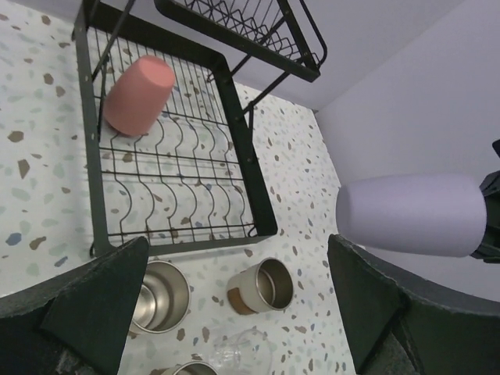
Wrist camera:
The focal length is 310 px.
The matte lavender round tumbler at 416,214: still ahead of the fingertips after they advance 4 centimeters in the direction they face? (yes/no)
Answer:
yes
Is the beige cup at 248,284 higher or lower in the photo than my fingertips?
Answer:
lower
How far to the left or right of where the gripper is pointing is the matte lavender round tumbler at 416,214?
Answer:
right 14.2 centimeters
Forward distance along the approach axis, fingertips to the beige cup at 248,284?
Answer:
11.1 centimeters
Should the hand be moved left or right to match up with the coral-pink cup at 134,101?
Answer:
left
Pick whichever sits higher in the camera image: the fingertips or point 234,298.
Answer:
the fingertips
